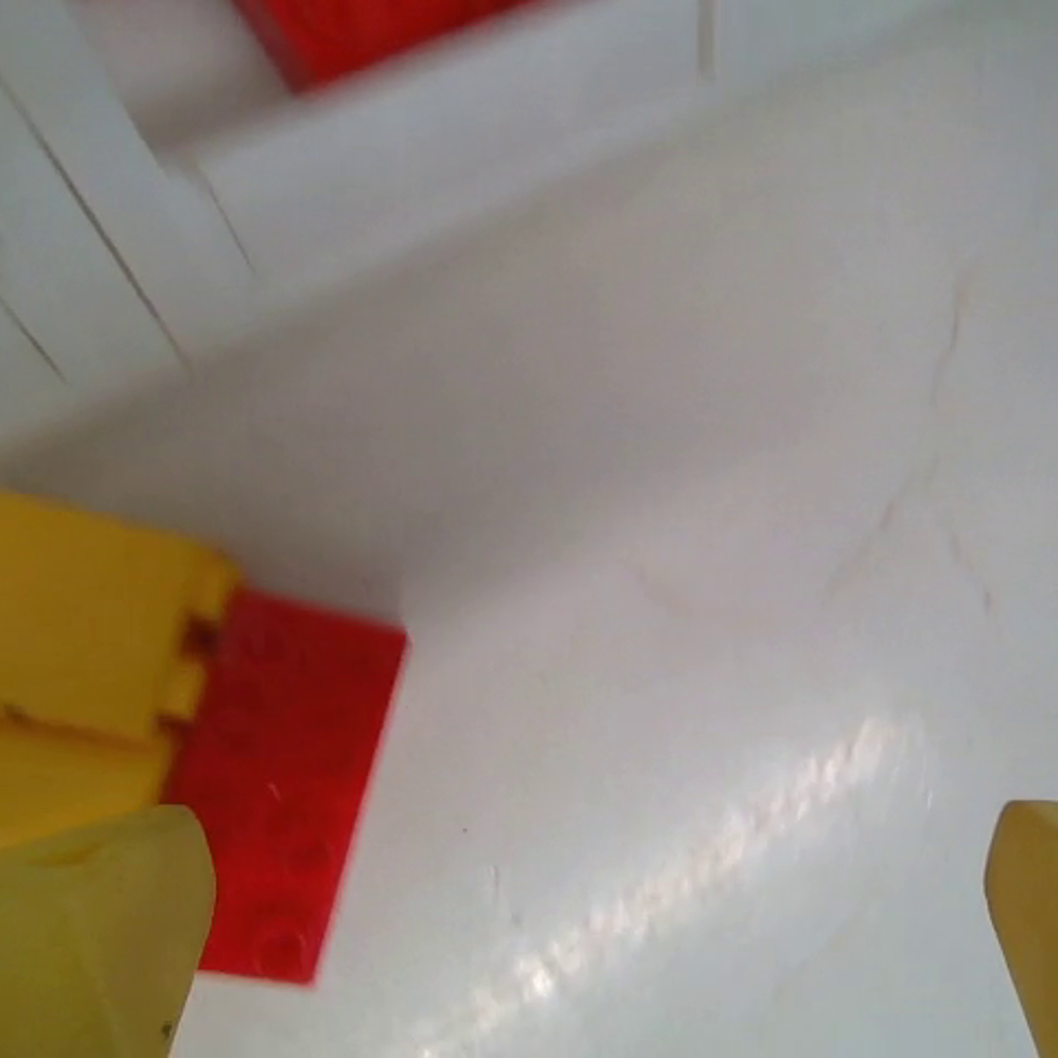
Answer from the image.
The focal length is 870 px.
[request] Is the red lego located at (270, 770) to the left or right of the yellow brick located at (40, 611) in the image?
[reply] right
[request] Vertically in the frame, which direction is the yellow brick located at (40, 611) from the red lego located at (270, 770): down or up?
[reply] up
[request] Is the red lego located at (270, 770) more than 2 cm wide from edge to edge?
[reply] yep
